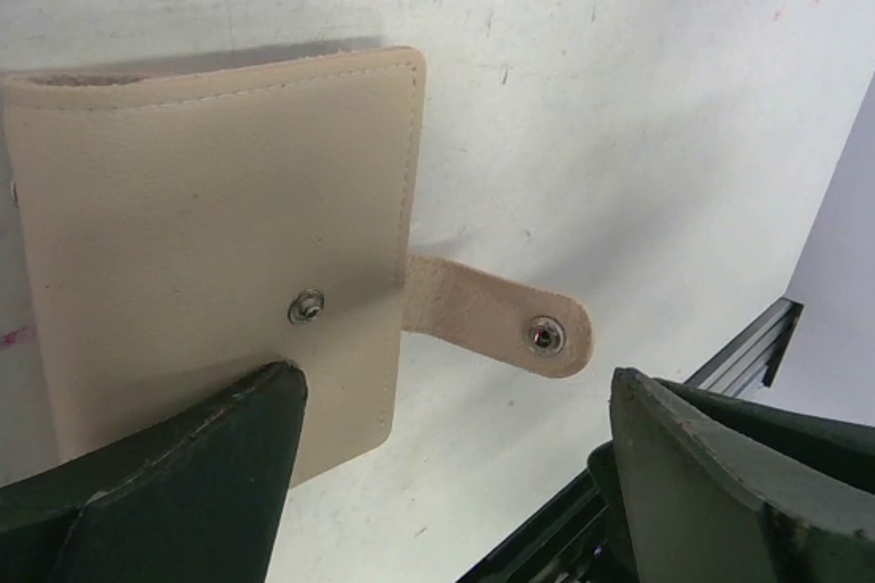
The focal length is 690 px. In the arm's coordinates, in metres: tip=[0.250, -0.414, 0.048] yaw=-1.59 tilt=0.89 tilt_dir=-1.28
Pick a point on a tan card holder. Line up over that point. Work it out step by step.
Tan card holder: pixel (213, 185)
Going straight down, the gripper lands at: (377, 333)
Offset right in the image ≈ -0.031 m
Offset up in the image ≈ 0.051 m
Image right, in the arm's axes = (cos(yaw), sin(yaw)) = (cos(-1.59), sin(-1.59)) = (-0.019, -1.000)
Image up, in the arm's axes = (-sin(yaw), cos(yaw)) = (1.000, -0.019)
Move = offset right * image right + offset up * image up = -0.031 * (-0.019, -1.000) + 0.051 * (1.000, -0.019) = (0.052, 0.030) m
Target = tip + move = (0.250, -0.414) + (0.052, 0.030) = (0.302, -0.384) m
Distance to move = sqrt(0.052^2 + 0.030^2) = 0.060 m
Lined up to begin with (within 0.02 m)? 0.060 >= 0.02, so no
